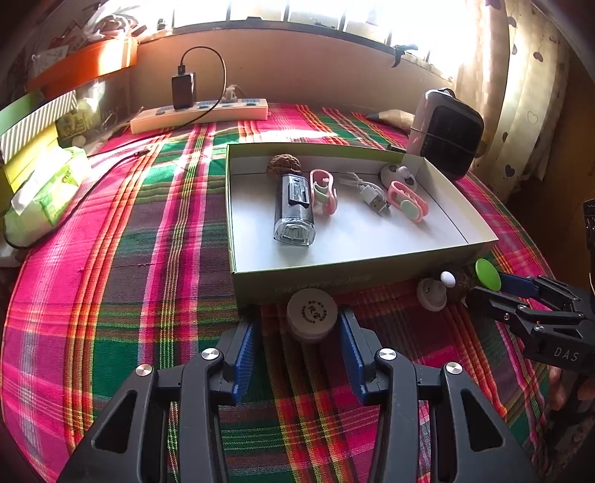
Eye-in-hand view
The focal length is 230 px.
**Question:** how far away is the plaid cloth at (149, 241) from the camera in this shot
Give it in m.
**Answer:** 0.151 m

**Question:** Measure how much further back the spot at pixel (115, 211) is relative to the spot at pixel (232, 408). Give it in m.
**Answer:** 0.073 m

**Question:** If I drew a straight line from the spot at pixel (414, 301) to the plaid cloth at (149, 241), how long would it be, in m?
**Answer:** 0.204 m

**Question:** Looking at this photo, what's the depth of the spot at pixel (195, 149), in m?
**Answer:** 0.251 m

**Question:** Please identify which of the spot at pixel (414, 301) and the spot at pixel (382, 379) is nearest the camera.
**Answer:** the spot at pixel (382, 379)

